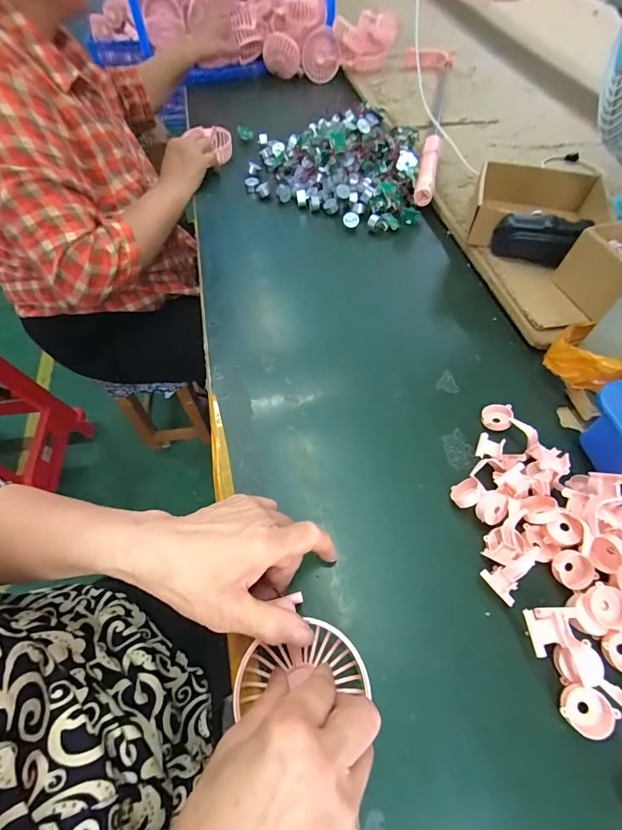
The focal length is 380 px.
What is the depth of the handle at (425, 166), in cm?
60.9
